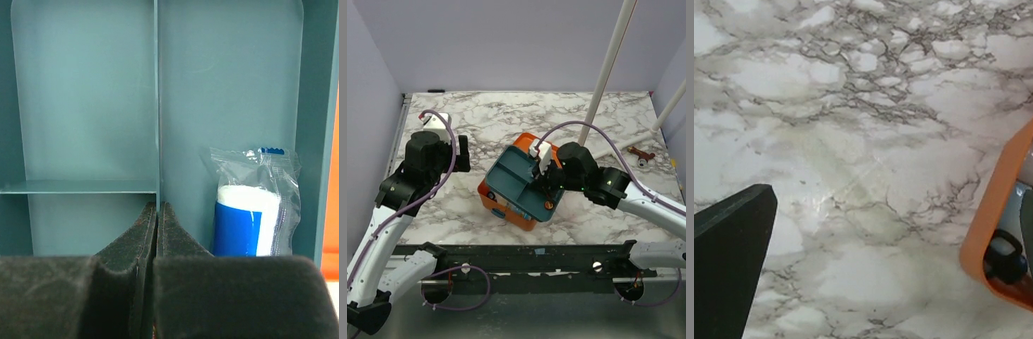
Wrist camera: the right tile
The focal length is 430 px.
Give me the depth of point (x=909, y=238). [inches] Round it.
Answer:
16 inches
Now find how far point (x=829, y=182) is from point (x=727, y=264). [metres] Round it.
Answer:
0.31 metres
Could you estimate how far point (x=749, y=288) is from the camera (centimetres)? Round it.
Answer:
14 centimetres
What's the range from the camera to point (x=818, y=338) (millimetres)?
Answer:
403 millimetres
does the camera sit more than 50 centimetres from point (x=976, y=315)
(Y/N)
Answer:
N
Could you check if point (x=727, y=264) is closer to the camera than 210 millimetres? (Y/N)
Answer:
Y
